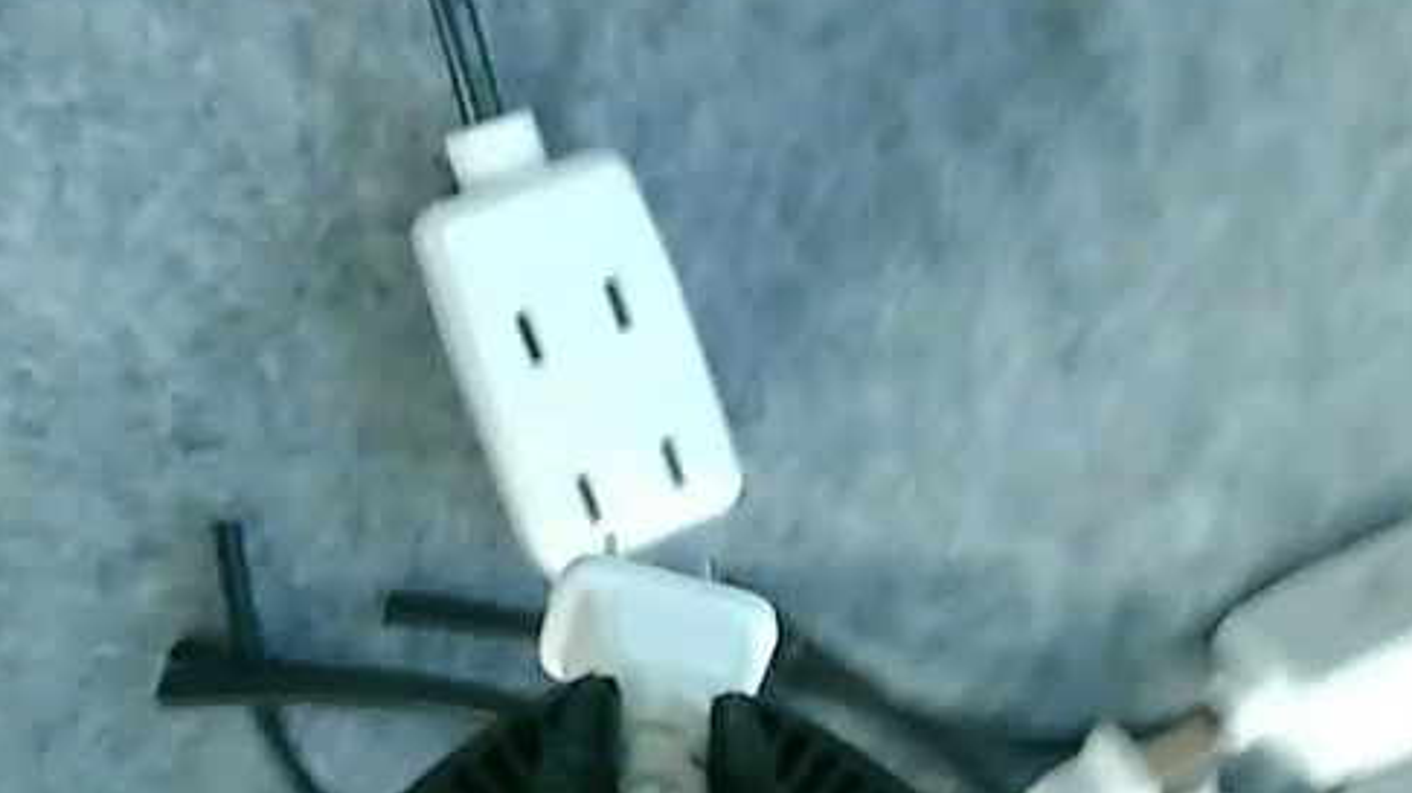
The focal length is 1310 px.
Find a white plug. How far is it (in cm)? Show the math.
Position in the image: (550, 283)
Endpoints: (453, 373), (681, 294)
Span in the image = √((681 - 453)² + (373 - 294)²) = 241 px
Physical span ≈ 3.1 cm
Depth = focal length · physical span / span in the image = 1310 · 3.1 / 241 = 16.9 cm
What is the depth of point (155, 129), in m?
0.166
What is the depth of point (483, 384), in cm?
16.5
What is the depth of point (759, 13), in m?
0.186
